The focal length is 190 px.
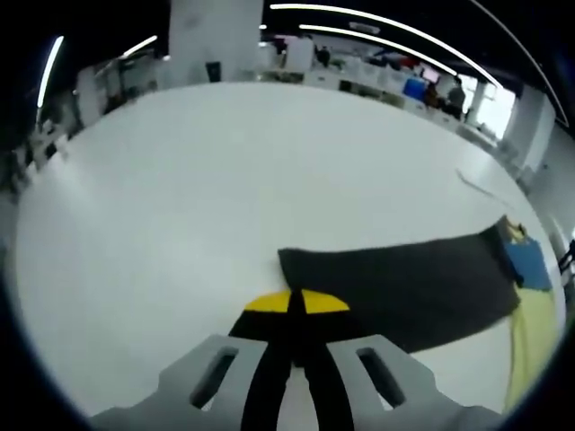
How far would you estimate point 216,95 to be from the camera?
0.551 metres

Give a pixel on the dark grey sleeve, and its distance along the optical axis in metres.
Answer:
(404,292), 0.121 metres

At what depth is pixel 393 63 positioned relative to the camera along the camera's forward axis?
3689 mm

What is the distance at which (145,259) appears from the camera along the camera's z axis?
12.4 centimetres

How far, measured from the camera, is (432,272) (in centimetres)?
13.4

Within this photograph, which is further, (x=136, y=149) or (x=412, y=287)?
(x=136, y=149)

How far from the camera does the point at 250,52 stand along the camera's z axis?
1.717m

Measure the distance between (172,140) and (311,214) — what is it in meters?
0.292

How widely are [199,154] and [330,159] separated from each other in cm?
19.0

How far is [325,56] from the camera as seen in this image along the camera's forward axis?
4.648 m

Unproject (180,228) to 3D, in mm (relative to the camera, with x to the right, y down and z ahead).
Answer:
(-106, 17, 153)

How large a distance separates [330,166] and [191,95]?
0.704 metres

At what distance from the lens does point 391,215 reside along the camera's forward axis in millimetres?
190

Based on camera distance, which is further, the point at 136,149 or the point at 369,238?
the point at 136,149

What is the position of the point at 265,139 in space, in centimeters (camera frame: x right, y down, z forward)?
(-4.7, -11.2, 28.8)

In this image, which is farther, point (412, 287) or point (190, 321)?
point (412, 287)

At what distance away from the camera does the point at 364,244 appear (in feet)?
0.527
